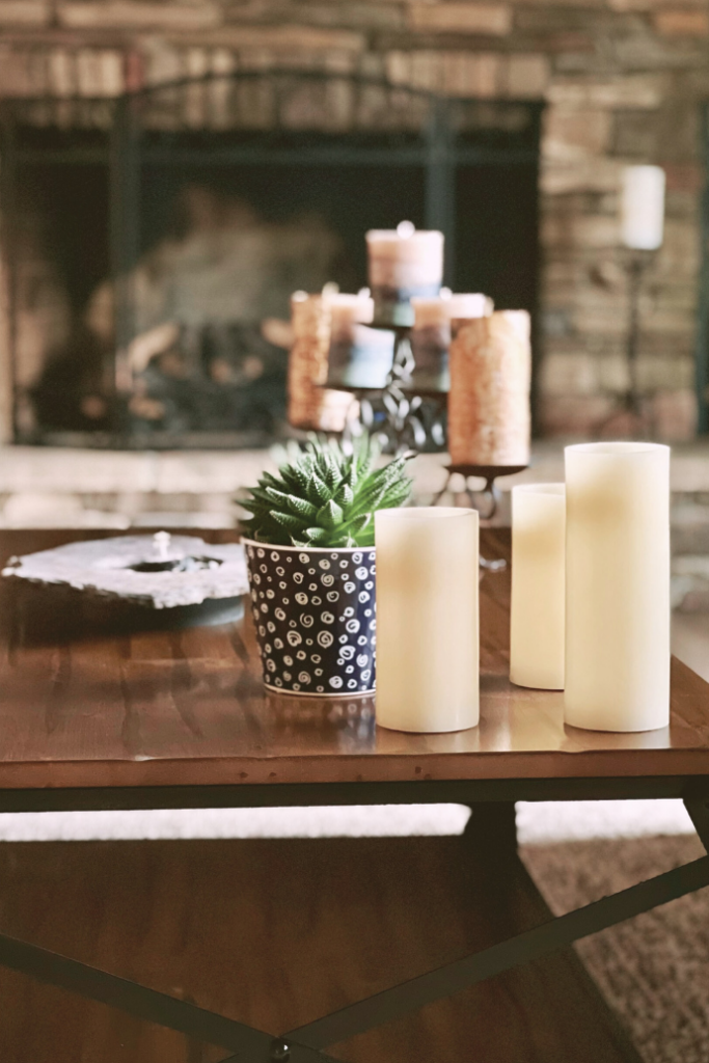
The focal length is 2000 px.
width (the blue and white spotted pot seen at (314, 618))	0.4 feet
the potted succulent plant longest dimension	0.6 feet
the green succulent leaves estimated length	0.4 feet
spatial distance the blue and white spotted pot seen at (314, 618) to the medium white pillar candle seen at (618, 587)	0.8 feet
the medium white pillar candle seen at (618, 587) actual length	0.6 feet
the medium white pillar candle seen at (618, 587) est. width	0.2 feet
